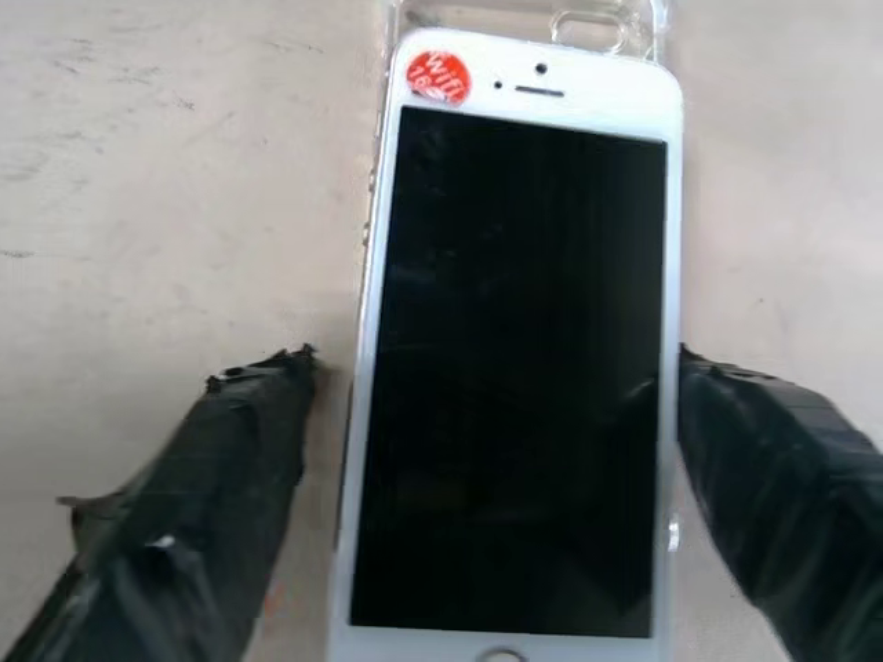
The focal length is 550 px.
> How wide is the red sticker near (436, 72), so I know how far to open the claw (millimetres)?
11 millimeters
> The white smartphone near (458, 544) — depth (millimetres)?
85 millimeters
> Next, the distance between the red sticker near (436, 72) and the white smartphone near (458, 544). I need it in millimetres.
83 millimeters
